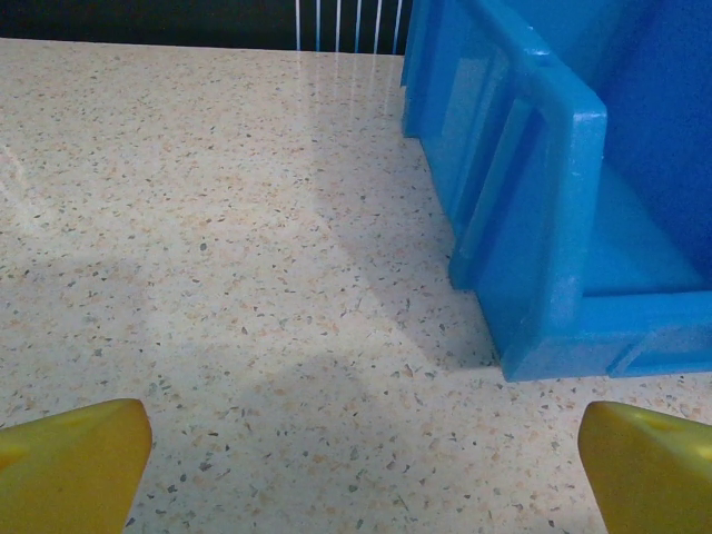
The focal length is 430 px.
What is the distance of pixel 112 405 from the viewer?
0.085 meters

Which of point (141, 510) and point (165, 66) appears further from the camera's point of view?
point (165, 66)

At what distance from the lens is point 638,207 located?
267 millimetres

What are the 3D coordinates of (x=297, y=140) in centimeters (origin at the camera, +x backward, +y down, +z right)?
(-29.4, -8.5, -4.0)

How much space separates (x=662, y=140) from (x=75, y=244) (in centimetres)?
33.4

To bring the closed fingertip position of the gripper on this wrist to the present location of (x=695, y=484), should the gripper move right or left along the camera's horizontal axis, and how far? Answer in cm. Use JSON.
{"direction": "right", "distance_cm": 4.8}

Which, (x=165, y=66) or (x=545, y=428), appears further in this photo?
(x=165, y=66)

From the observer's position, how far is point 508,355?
155mm

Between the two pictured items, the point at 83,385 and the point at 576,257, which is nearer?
the point at 576,257

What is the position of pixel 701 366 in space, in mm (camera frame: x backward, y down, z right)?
(-167, 39, 135)

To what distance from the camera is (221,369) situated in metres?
0.179

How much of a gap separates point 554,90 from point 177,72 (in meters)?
0.316

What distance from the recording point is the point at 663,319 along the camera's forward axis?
0.472 ft

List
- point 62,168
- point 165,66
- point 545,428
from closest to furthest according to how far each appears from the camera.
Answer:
point 545,428, point 62,168, point 165,66

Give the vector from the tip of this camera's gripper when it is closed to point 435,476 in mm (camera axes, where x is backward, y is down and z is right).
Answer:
(-64, 42, 28)

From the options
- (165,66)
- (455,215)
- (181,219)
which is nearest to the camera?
(455,215)

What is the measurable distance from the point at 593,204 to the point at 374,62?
1.029 feet

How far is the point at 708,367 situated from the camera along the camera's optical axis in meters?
0.168

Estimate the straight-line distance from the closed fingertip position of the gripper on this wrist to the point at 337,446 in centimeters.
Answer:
7.7

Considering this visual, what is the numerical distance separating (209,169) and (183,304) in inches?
4.05

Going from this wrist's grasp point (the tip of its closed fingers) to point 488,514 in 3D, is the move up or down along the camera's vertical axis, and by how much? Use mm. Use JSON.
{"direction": "down", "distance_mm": 52}

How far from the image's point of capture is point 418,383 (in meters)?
0.181

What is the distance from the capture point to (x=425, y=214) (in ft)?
0.830

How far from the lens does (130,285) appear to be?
204mm

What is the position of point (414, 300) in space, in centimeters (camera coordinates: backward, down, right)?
(-21.0, 1.7, 2.8)

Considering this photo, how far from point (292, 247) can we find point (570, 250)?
0.456 feet

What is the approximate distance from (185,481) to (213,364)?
46 millimetres
